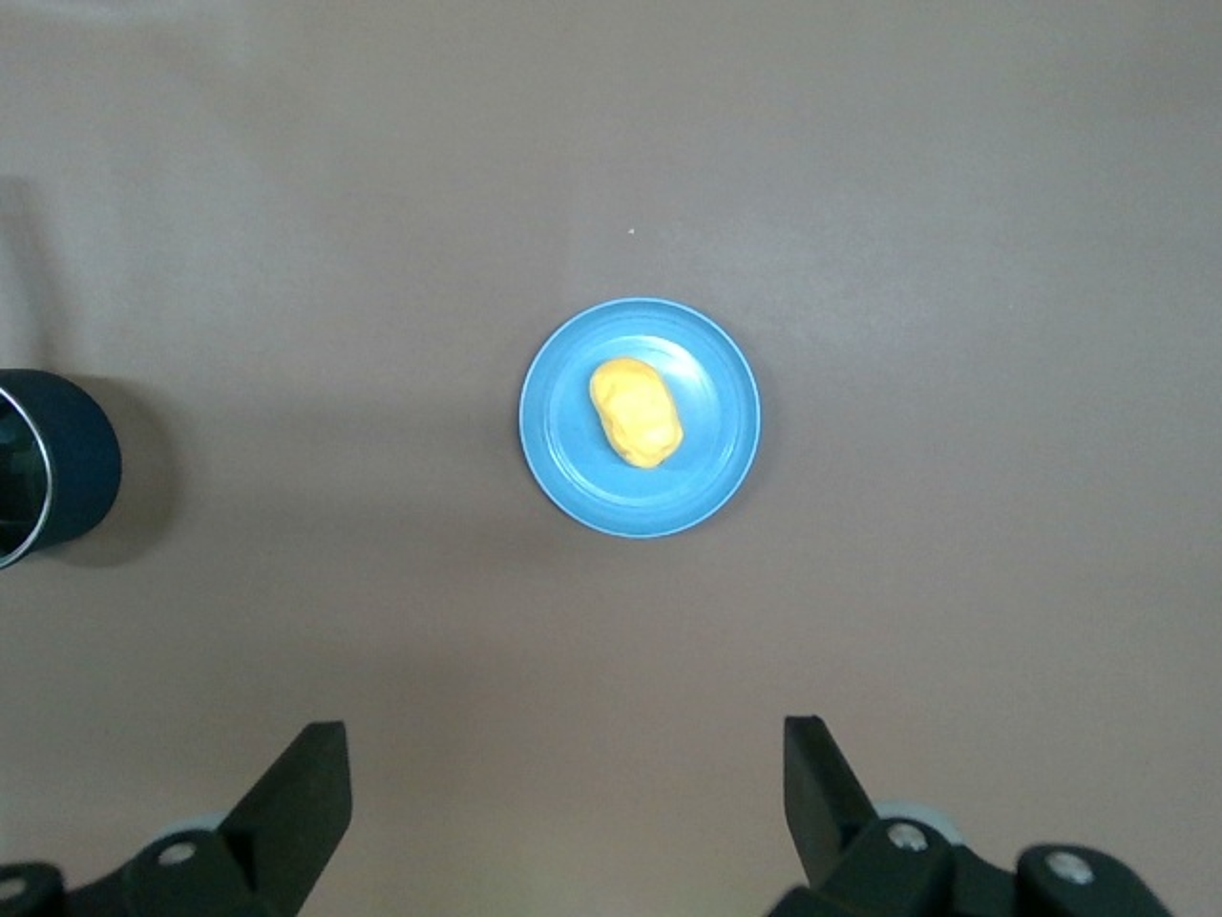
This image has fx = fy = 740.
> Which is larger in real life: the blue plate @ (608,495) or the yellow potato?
the blue plate
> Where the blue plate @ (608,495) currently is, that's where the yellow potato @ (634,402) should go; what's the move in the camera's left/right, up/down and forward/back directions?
left: 21mm / down: 75mm / forward: 59mm
